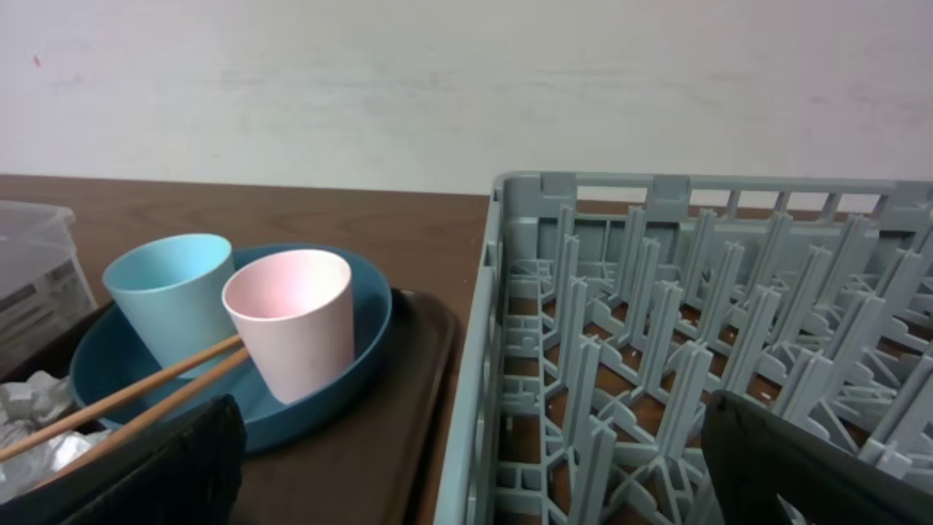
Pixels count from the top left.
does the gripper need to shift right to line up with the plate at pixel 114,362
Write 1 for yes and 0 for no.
0
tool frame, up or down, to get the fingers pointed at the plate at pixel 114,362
down
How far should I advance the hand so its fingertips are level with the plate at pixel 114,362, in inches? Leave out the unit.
7.1
